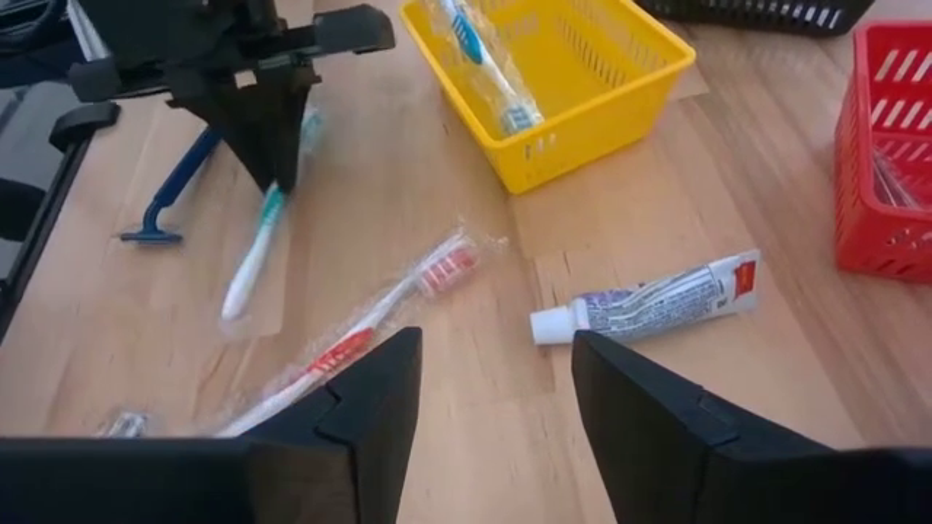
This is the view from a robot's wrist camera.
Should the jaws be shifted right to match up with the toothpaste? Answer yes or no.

yes

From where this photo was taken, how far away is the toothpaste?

20.5 cm

